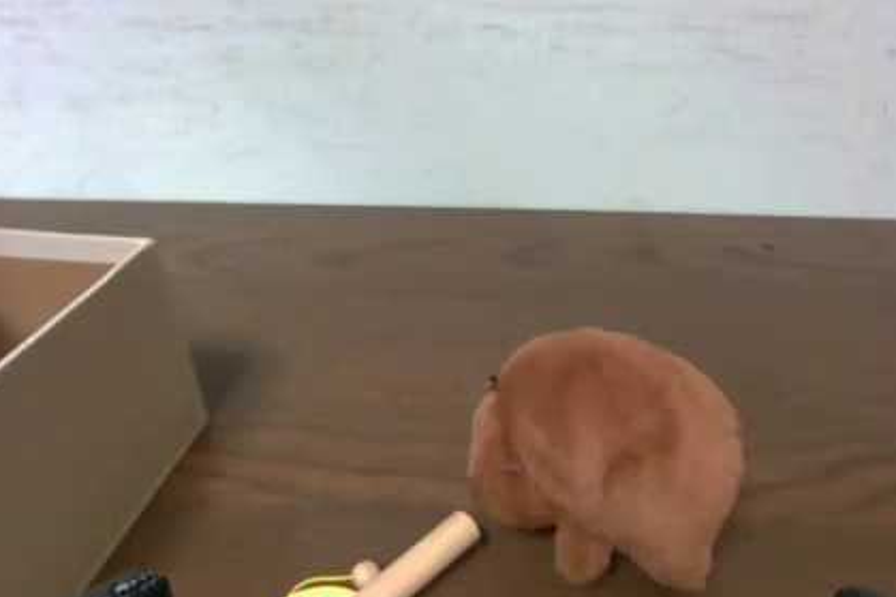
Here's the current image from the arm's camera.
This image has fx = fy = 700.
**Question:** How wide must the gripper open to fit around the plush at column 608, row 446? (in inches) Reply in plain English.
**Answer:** A grasp on the plush at column 608, row 446 requires a jaw opening of about 4.1 in.

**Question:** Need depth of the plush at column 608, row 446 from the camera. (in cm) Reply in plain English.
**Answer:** From where the picture was taken, the plush at column 608, row 446 is about 24.6 cm away.

